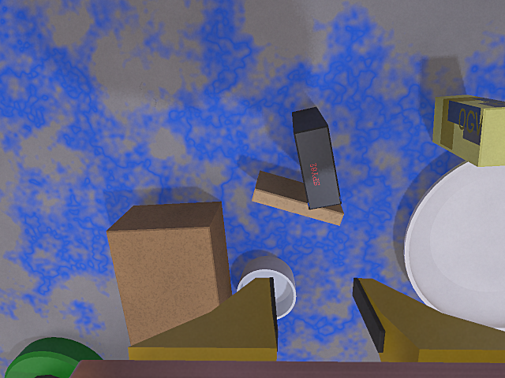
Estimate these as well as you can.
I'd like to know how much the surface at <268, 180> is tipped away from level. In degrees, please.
~90°.
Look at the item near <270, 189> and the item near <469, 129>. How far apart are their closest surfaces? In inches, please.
~2.7 inches.
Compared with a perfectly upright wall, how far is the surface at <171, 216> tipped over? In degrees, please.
~0°.
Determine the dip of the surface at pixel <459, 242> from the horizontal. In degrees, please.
~0°.
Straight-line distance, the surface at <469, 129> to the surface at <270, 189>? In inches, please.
~4.4 inches.
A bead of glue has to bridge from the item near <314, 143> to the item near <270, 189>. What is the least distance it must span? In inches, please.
~0.4 inches.
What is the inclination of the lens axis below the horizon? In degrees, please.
~71°.
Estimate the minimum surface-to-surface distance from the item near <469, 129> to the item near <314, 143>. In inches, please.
~2.7 inches.
